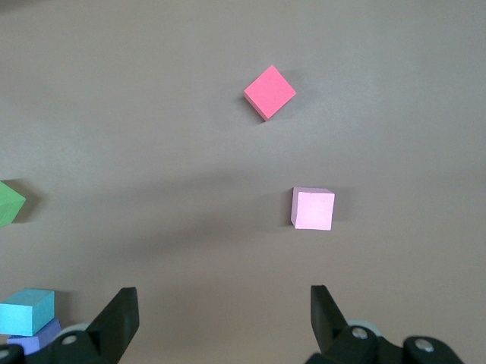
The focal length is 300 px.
Q: In the wrist view, how should the gripper be shifted to sit in line with the pink block near column 270, row 91?
[A] left 54 mm and down 168 mm [B] left 54 mm and up 168 mm [C] right 54 mm and up 168 mm [D] right 54 mm and down 168 mm
A: [C] right 54 mm and up 168 mm
Q: how far away is the pink block near column 270, row 91 from the camera in this shot
[A] 1730 mm [B] 460 mm [C] 892 mm [D] 237 mm
A: [B] 460 mm
